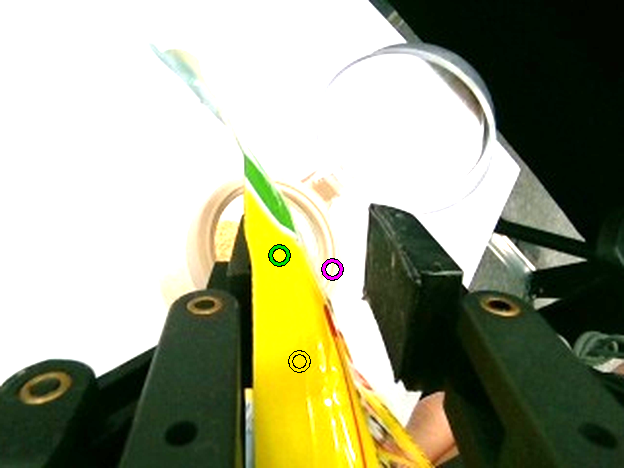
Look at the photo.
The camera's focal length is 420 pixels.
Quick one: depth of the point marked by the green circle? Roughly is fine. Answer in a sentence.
Its depth is about 9 cm.
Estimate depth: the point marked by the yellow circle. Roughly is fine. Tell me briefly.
Depth: 8 cm.
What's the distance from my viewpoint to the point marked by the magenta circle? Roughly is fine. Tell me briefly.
Around 22 cm.
